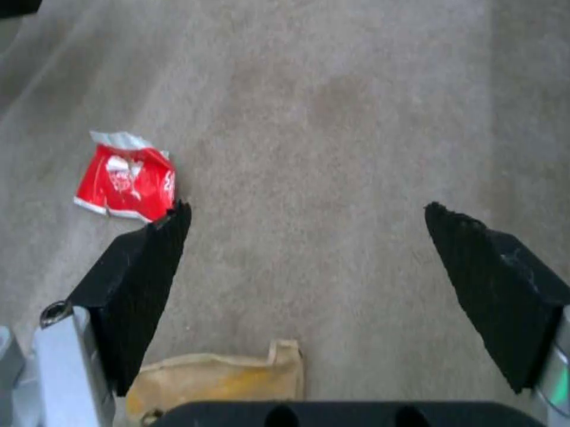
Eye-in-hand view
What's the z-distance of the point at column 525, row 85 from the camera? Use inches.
The point at column 525, row 85 sits about 16.2 in away.
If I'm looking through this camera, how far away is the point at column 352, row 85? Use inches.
Close to 17.7 in.
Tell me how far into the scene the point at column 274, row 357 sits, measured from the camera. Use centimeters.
Depth: 27.0 cm.
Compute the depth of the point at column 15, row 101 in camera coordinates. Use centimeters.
Close to 52.3 cm.
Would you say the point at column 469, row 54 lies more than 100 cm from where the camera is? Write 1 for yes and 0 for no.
0
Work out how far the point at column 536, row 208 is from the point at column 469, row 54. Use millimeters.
~210 mm
